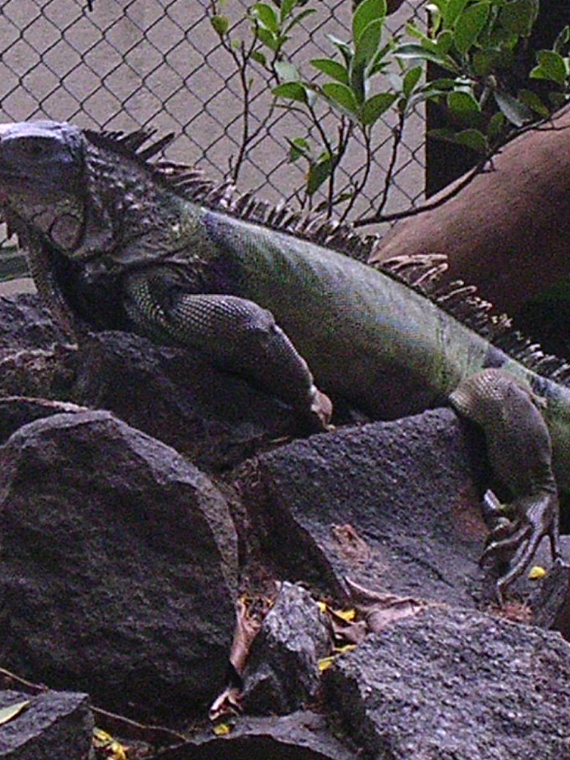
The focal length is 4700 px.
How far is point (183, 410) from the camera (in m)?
3.697
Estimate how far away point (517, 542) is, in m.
3.232
